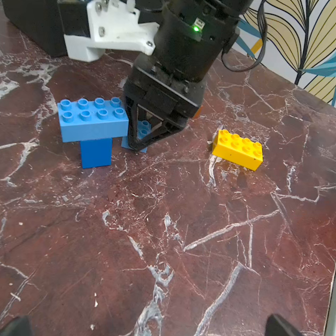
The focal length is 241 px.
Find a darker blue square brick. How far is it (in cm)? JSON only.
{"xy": [97, 153], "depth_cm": 25.7}
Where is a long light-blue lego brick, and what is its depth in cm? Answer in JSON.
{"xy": [92, 121], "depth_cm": 22.4}
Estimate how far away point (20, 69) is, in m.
0.344
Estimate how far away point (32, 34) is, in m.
0.380
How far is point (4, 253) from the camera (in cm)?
19.5
